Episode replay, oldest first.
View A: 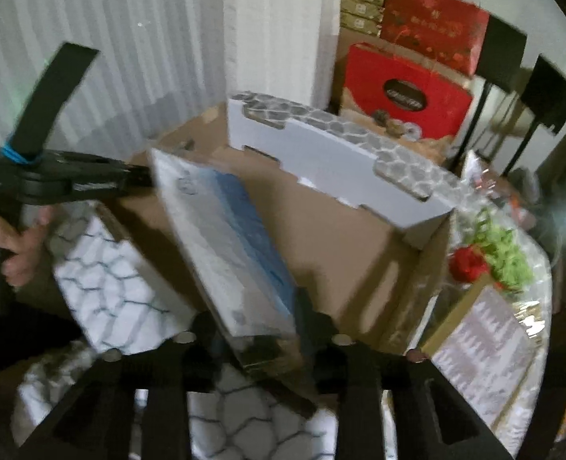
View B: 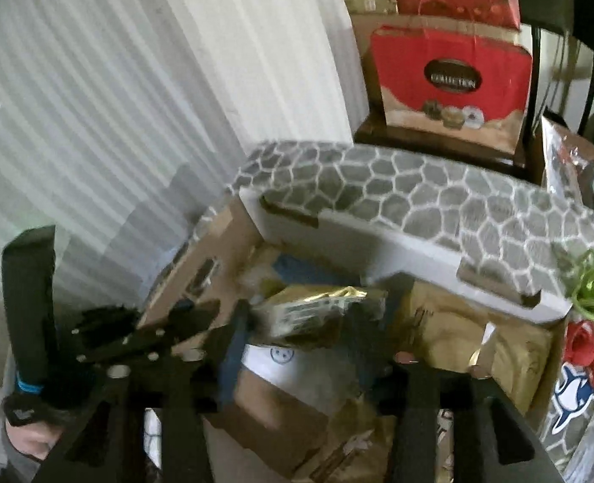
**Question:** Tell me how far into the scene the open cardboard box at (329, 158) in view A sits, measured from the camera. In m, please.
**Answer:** 0.218 metres or so.

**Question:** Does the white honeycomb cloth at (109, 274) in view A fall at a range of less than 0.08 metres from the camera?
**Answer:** no

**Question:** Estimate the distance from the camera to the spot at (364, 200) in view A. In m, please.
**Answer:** About 0.219 metres from the camera.

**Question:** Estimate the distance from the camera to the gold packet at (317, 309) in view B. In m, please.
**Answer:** The depth is 0.120 metres.

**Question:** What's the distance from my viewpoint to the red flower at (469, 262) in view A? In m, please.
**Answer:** About 0.180 metres.

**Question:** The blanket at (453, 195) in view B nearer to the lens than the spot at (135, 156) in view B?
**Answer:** yes

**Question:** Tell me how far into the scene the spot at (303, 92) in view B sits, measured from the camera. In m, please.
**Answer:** Depth: 0.390 metres.

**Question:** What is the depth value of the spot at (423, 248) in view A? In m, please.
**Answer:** It's 0.201 metres away.

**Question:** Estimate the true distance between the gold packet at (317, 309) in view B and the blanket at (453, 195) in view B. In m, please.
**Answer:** It comes to 0.178 metres.

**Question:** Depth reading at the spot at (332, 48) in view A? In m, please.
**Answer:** About 0.551 metres.

